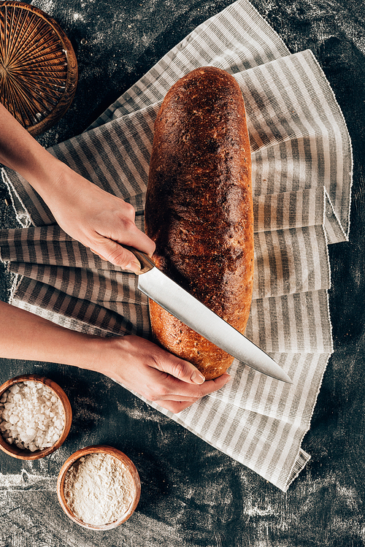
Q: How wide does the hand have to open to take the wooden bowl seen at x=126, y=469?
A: 11.2 cm
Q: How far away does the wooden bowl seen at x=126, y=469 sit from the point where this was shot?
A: 57.4 cm
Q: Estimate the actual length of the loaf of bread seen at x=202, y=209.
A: 35.0 cm
